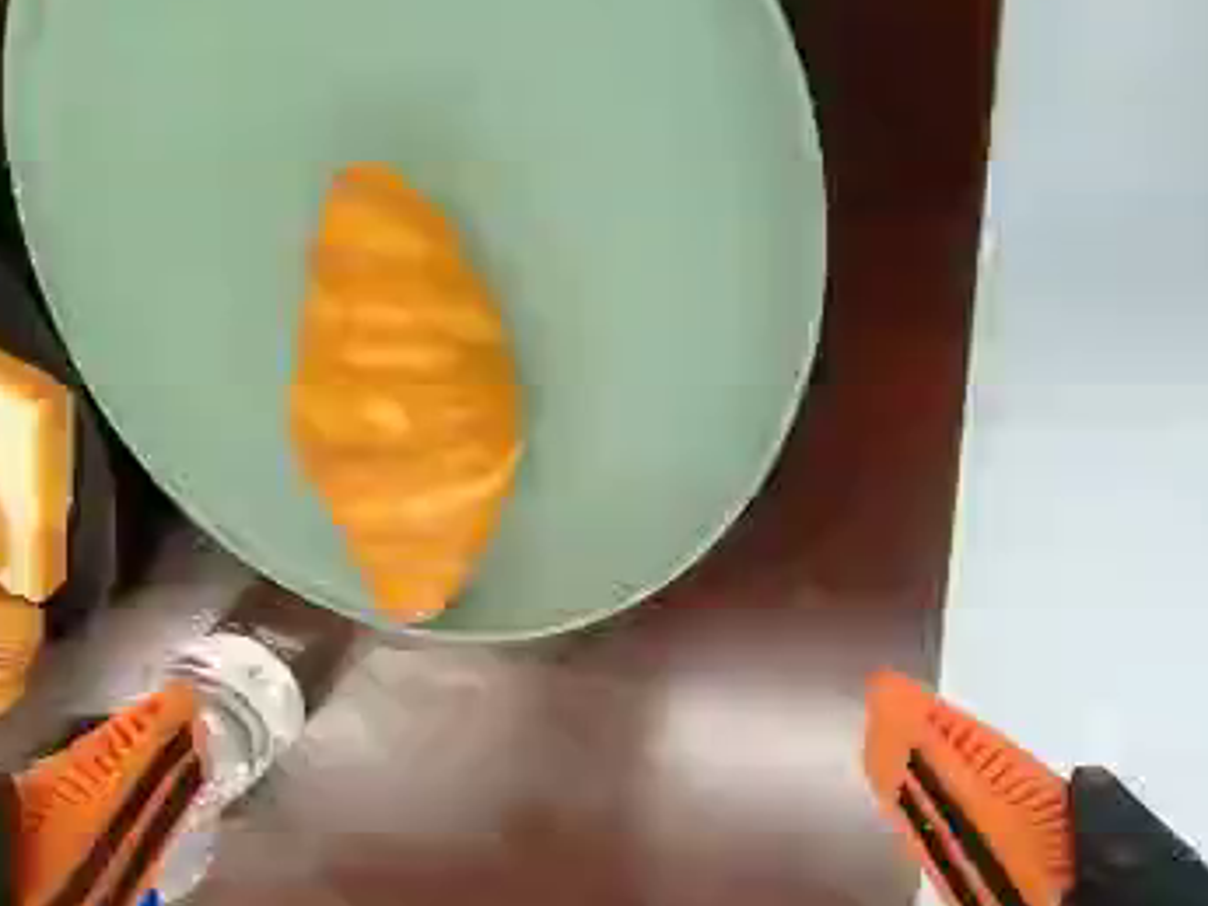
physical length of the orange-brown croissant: 13.8 centimeters
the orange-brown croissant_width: 6.6 centimeters
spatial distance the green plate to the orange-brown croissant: 10.8 centimeters
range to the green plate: 24.5 centimeters
